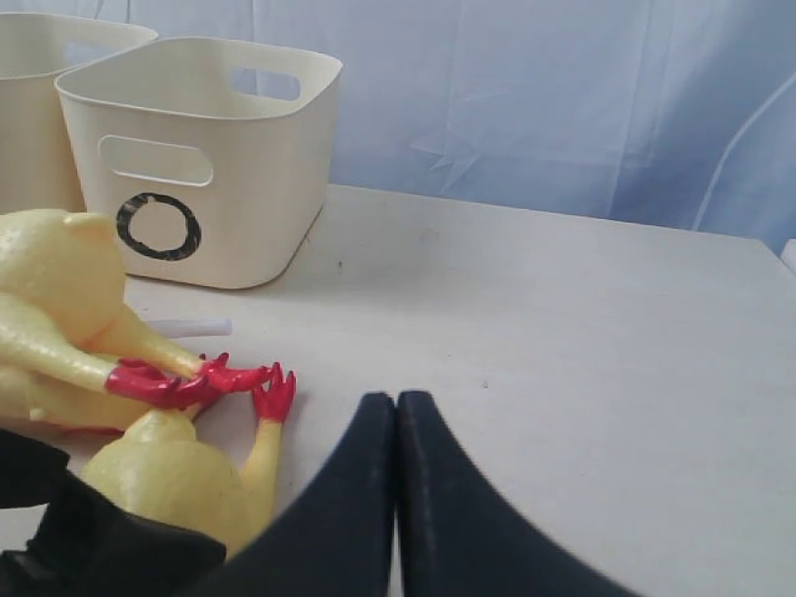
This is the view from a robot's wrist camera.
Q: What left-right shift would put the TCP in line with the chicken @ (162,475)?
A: left 9 centimeters
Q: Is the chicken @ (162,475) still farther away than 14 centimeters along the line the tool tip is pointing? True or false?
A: false
